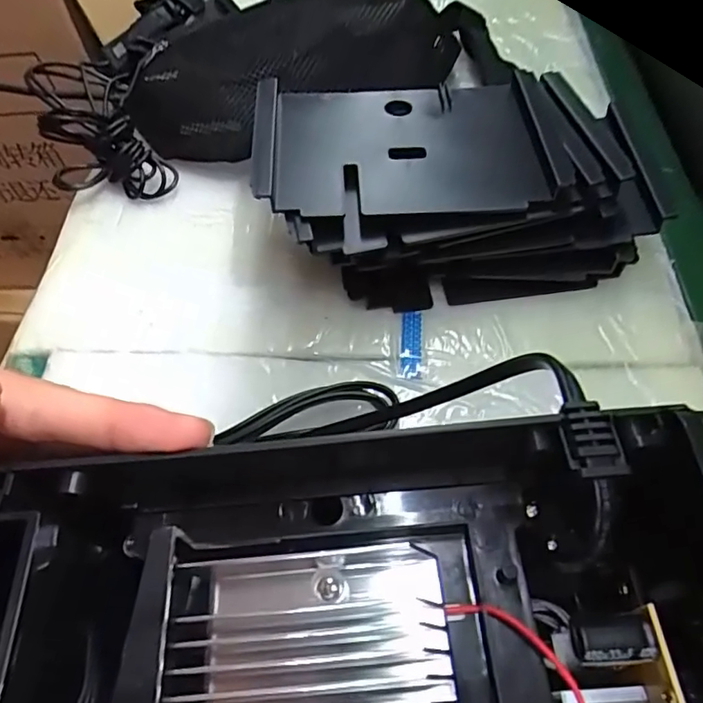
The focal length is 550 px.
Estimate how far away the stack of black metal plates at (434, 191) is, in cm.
36.0
